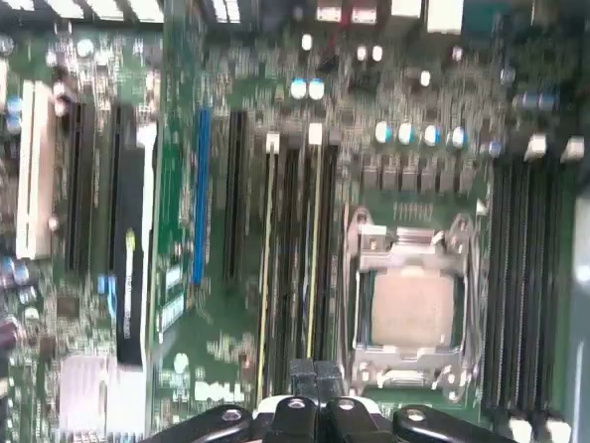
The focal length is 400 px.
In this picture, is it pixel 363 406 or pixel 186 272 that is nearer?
pixel 363 406

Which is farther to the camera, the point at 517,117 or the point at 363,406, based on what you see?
the point at 517,117

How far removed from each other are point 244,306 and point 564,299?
17.7 cm

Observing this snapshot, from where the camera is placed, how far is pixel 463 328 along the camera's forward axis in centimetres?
21.2

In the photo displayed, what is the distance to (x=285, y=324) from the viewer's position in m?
0.21

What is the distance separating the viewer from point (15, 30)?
20.5 centimetres

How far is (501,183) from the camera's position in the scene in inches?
8.56

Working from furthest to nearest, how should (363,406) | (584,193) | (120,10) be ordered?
(584,193) → (120,10) → (363,406)

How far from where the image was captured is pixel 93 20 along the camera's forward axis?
0.20m

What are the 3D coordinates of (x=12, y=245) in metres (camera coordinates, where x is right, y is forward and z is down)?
(-0.149, 0.202, 0.013)

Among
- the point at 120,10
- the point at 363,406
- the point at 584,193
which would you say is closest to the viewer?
the point at 363,406

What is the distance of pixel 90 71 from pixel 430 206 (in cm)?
19.7

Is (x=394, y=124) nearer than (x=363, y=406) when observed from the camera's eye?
No

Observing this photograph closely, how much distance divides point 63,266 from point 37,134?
69mm

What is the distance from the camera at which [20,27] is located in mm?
205

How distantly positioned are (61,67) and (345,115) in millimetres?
154

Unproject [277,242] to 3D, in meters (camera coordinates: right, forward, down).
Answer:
(-0.009, 0.210, 0.011)

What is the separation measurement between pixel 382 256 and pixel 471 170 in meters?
0.07

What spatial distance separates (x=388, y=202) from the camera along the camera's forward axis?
214 mm

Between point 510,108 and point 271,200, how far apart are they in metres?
0.14

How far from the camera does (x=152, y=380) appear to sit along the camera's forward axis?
208 mm

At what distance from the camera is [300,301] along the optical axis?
21.0 centimetres

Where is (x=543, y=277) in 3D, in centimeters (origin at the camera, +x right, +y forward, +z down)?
(13.8, 21.8, 3.1)
